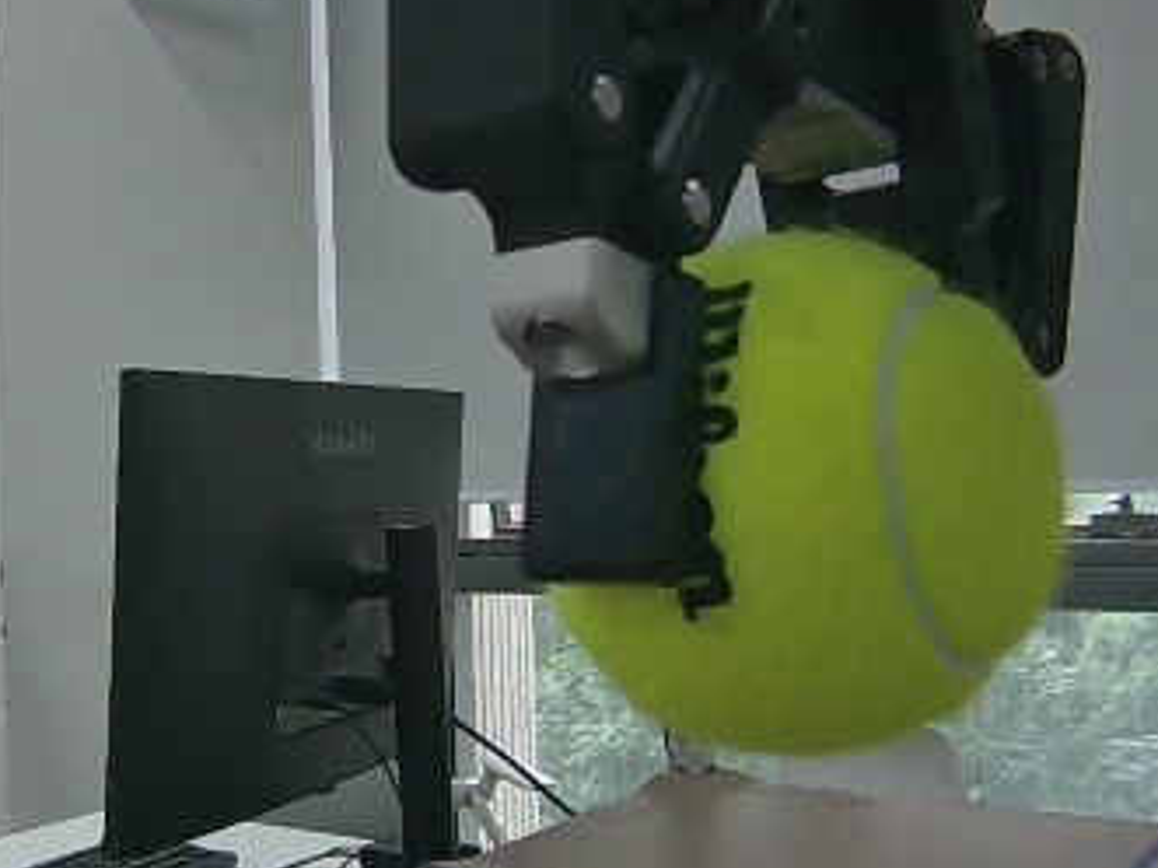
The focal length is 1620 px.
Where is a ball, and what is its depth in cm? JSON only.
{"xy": [897, 509], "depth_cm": 22.3}
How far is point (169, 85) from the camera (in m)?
2.687
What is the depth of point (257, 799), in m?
1.160
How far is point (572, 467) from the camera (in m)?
0.227
